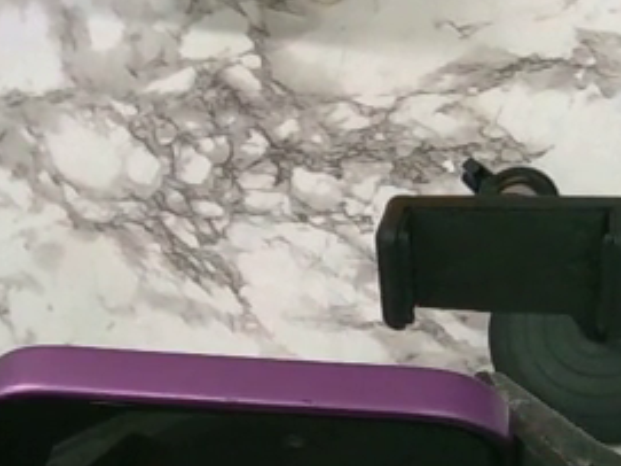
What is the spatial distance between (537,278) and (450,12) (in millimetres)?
325

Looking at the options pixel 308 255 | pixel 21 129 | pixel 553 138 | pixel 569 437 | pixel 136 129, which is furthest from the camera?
pixel 21 129

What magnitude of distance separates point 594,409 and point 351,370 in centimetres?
35.3

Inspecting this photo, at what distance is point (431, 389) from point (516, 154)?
410mm

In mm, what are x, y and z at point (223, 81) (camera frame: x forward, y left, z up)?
(610, 59, 101)

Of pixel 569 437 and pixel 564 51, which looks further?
pixel 564 51

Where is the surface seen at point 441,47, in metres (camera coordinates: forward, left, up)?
(0.548, -0.078, 0.111)

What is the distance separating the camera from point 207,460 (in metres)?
0.119

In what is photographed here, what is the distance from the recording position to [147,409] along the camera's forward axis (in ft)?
0.366

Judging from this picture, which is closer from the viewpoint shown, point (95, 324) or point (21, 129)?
point (95, 324)

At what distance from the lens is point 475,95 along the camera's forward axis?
52.9cm

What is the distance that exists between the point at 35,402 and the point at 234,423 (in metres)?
0.025

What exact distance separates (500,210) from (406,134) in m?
0.288

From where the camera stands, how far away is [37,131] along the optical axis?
0.672m

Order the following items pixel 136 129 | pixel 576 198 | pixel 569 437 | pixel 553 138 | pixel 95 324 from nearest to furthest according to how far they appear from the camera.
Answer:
pixel 569 437
pixel 576 198
pixel 553 138
pixel 95 324
pixel 136 129

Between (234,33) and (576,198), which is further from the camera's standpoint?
(234,33)

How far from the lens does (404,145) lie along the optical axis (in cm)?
53.8

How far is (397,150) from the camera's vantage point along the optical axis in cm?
53.9

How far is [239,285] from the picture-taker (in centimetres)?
55.5

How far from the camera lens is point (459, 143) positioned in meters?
0.523

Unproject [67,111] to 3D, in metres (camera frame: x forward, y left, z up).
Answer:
(0.665, 0.180, 0.090)

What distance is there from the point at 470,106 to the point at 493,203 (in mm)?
280

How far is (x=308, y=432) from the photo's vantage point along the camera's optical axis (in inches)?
4.49
